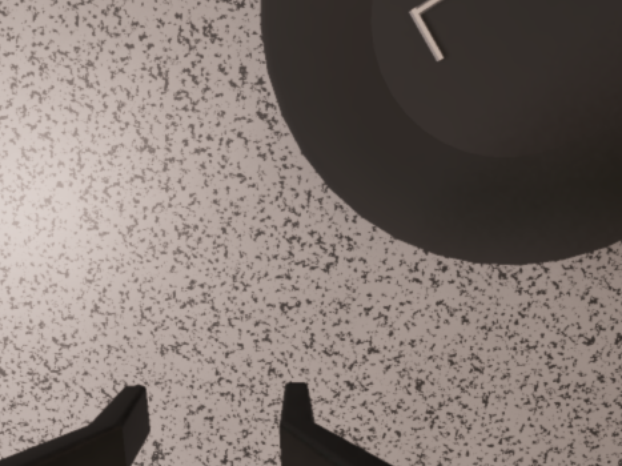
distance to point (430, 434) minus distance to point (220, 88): 0.038 meters
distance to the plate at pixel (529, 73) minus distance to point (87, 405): -0.050 meters
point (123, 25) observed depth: 0.225 meters
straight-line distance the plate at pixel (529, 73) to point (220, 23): 0.128 meters
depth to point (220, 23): 0.223 meters
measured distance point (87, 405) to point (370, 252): 0.157 meters
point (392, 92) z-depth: 0.224 meters
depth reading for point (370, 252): 0.246 meters
